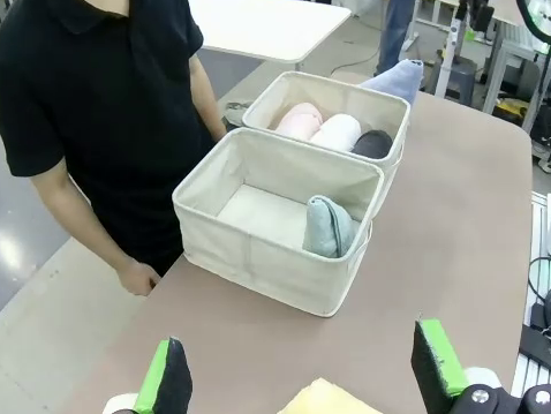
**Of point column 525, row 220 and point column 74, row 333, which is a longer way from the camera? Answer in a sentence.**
That would be point column 74, row 333.

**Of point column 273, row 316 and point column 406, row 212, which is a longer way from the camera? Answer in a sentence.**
That would be point column 406, row 212.

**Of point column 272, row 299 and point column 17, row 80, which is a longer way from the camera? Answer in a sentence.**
That would be point column 272, row 299.

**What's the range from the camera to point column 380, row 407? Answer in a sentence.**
It's about 52.7 cm away.

